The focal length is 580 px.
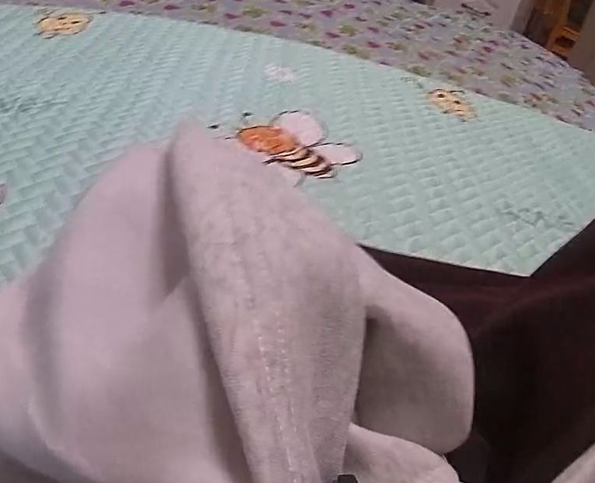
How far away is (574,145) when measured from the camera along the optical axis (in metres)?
0.847

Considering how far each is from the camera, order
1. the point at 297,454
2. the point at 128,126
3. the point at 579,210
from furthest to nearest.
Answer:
the point at 579,210 > the point at 128,126 > the point at 297,454

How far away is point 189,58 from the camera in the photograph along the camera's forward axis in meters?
0.709

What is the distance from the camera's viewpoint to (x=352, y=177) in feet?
1.756

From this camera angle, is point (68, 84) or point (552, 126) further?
point (552, 126)

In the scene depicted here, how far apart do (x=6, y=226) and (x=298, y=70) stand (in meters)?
0.494

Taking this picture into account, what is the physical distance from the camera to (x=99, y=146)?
18.90 inches

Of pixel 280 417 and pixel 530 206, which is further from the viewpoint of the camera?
pixel 530 206

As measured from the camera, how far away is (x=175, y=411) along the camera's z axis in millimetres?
121

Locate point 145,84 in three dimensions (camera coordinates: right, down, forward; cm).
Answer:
(-16.5, -17.9, 61.3)

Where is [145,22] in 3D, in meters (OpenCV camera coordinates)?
(-0.223, -0.337, 0.811)

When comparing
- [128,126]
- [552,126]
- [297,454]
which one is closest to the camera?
[297,454]

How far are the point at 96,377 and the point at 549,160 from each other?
0.753 metres

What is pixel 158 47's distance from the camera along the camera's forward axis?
0.726m

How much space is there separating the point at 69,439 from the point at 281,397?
5.3 cm

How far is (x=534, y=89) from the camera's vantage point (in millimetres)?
1079

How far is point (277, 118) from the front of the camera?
0.609 metres

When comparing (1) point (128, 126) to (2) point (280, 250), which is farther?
(1) point (128, 126)

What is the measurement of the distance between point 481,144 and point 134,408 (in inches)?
26.35

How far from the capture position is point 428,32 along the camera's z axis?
4.003 feet

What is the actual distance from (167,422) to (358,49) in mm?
903

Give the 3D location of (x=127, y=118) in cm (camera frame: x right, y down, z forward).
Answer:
(-16.2, -12.3, 53.7)

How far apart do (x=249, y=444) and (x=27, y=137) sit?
44.8 centimetres
